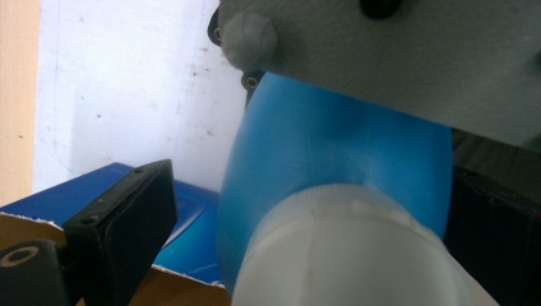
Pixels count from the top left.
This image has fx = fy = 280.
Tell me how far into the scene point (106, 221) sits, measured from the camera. 6.5 centimeters.
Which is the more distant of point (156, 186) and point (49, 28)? Point (49, 28).
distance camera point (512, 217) 6.5 centimeters.
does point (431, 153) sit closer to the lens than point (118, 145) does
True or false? True.
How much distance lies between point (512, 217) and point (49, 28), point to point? 48.3 centimeters.
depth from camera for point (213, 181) 38.2 centimeters.
